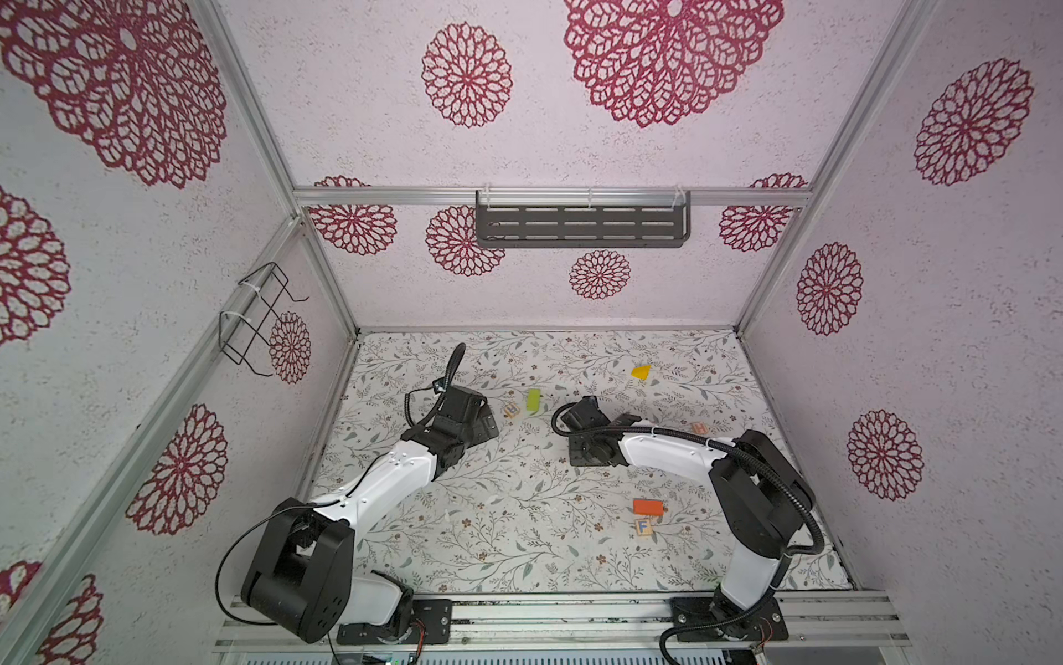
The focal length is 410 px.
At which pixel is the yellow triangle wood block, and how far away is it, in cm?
(643, 372), 112.1 cm
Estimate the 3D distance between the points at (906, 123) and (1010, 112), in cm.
17.9
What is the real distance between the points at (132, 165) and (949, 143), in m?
1.24
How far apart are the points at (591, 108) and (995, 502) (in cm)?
93.5
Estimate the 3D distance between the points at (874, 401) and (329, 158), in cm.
124.1
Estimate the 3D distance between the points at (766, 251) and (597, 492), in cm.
77.7
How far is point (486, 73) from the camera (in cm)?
77.7
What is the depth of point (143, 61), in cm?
59.8
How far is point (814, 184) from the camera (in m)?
0.93
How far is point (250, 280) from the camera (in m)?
0.81
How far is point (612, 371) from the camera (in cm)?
114.2
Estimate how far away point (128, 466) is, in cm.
55.2
